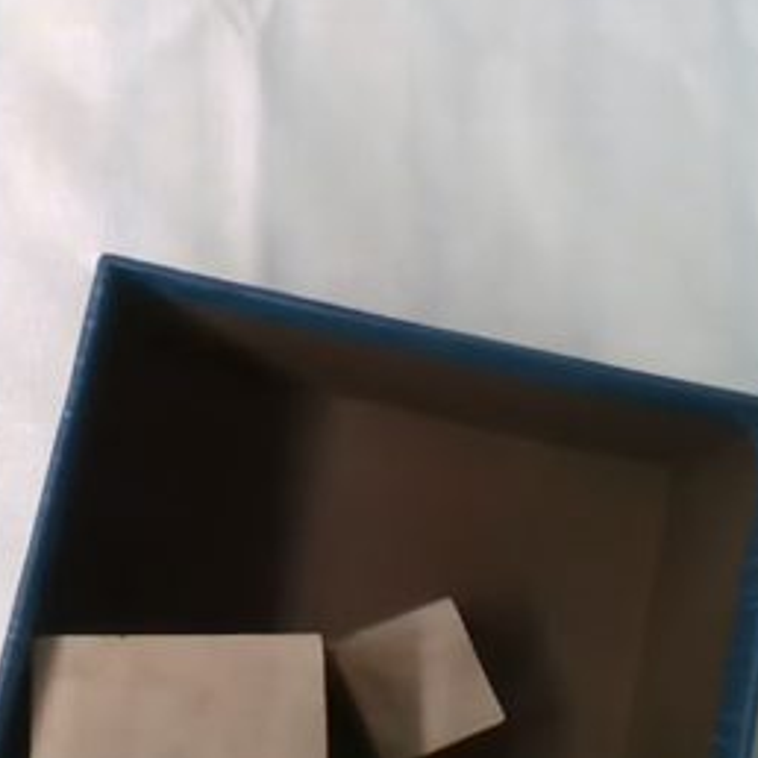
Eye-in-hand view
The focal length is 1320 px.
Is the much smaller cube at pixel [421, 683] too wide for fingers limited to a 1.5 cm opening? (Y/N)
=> Y
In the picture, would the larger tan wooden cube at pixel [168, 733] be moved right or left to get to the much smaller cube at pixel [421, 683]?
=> right
